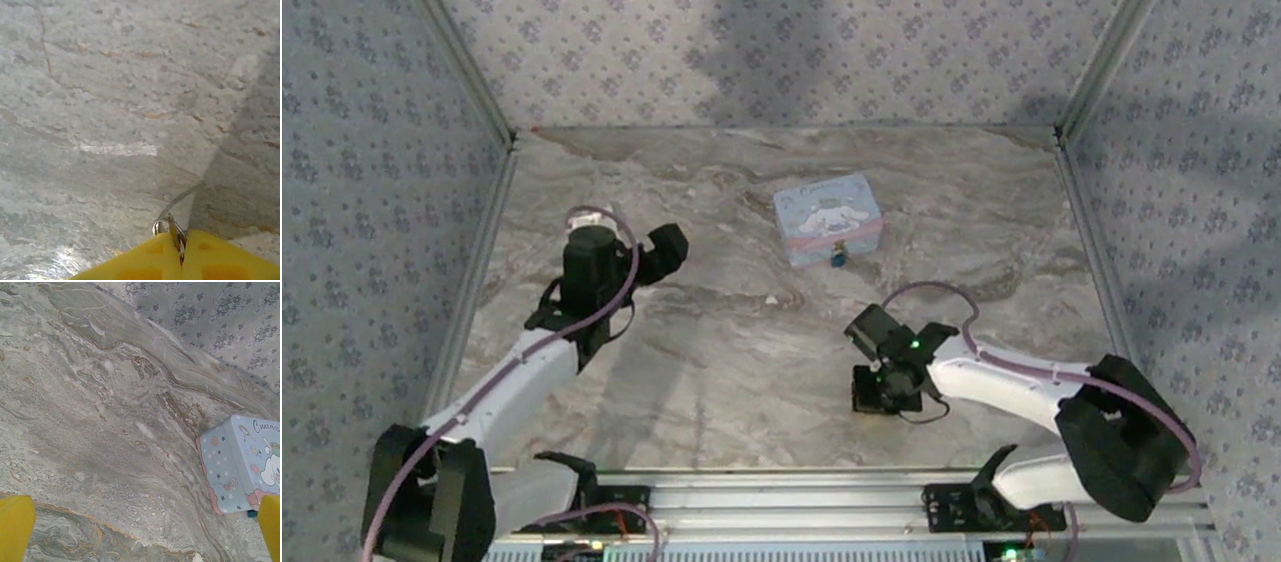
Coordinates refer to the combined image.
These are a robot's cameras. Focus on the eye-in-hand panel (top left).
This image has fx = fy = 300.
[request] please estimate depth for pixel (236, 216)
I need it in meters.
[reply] 0.087 m
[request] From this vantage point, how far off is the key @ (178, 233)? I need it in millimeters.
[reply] 91 mm
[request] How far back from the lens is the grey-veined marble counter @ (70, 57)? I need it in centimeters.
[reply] 8.5 cm
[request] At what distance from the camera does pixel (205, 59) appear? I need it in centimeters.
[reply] 7.3 cm
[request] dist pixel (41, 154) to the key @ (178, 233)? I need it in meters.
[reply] 0.051 m
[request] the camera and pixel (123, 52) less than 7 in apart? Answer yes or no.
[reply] yes
